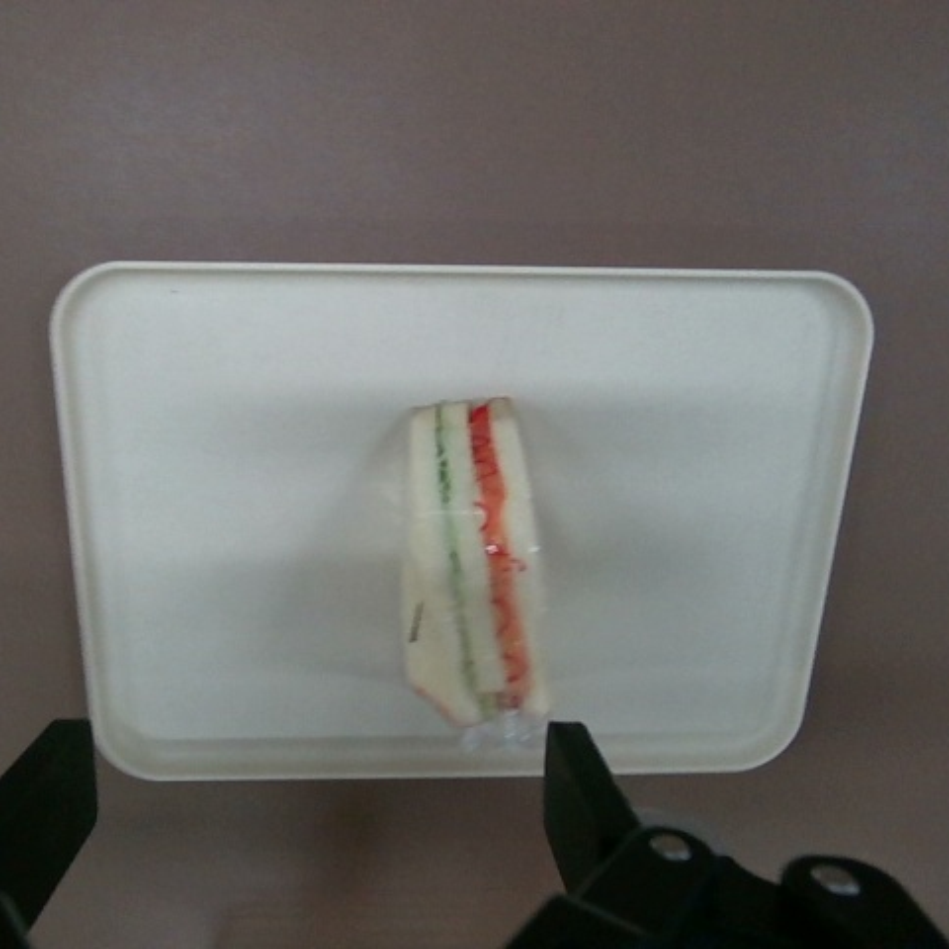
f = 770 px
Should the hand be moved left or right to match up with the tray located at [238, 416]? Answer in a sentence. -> Relative to the gripper, the tray is on the left.
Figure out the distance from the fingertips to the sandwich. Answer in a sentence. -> Distance from the claw tips to the sandwich is estimated at 168 mm.
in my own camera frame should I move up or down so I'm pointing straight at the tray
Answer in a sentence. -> In the gripper's camera frame, the direction toward the tray is up.
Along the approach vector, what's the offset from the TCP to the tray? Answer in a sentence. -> The along-axis distance from the fingertips to the tray works out to 212 mm.
